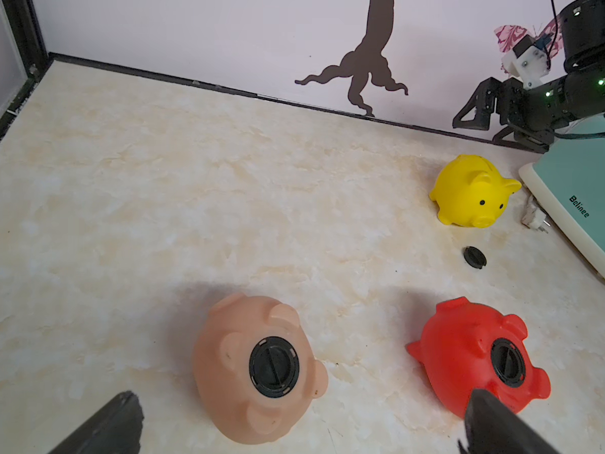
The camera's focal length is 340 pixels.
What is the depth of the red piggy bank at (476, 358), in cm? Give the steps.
True size: about 11.0 cm
Opposite edges: (430, 382), (527, 333)
Apparent size = sqrt((527 - 430)^2 + (382 - 333)^2) = 109 px
Depth = focal length * true size / apparent size = 340 * 11.0 / 109 = 34.3 cm
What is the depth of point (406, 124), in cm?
79.9
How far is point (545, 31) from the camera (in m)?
0.69
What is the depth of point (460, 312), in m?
0.37
